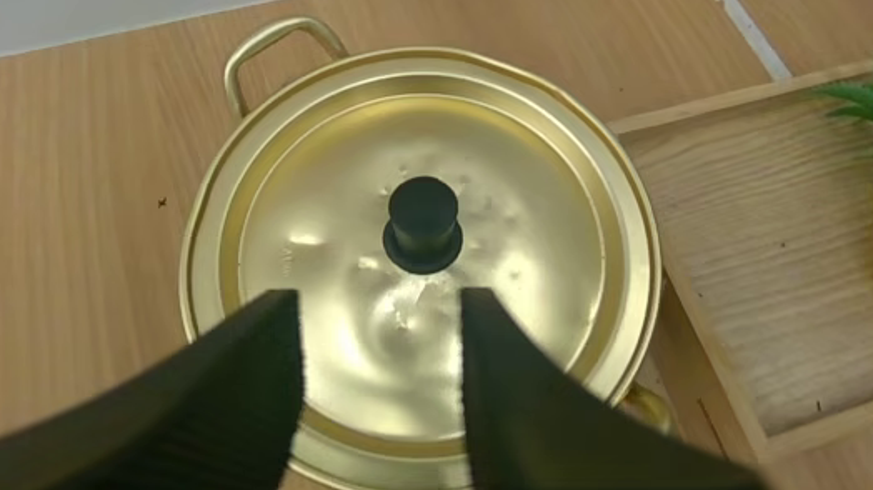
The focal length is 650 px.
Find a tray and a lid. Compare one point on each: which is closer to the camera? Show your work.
Tray: pixel (822, 314), depth ≈ 28.9 cm
Lid: pixel (513, 207), depth ≈ 24.0 cm
Comparison: 24.0 < 28.9
Closer: lid
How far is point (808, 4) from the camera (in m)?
0.397
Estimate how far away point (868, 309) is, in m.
0.291
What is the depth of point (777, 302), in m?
0.292
